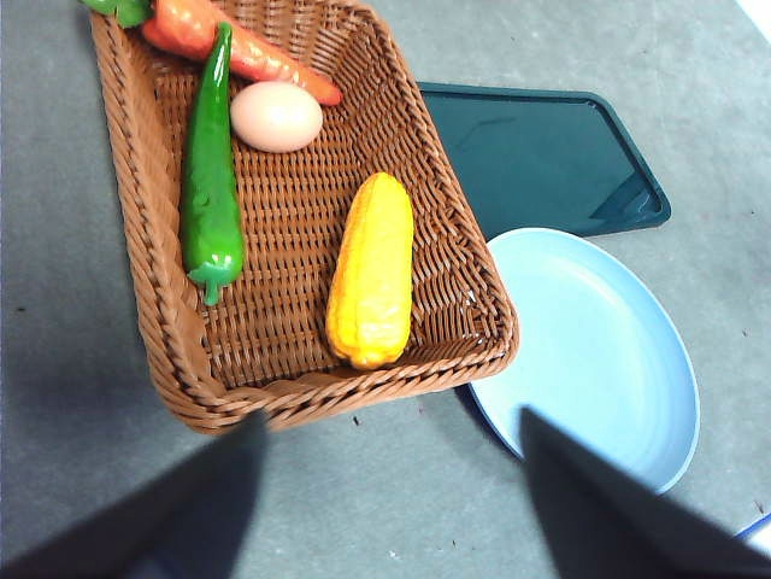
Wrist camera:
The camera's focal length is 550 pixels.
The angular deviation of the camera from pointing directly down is 36 deg.
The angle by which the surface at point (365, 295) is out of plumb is 74 deg.
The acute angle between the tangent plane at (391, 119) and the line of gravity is 23 deg.
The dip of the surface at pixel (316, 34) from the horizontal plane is 70 deg.
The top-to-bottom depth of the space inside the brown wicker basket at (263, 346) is 0.06 meters.
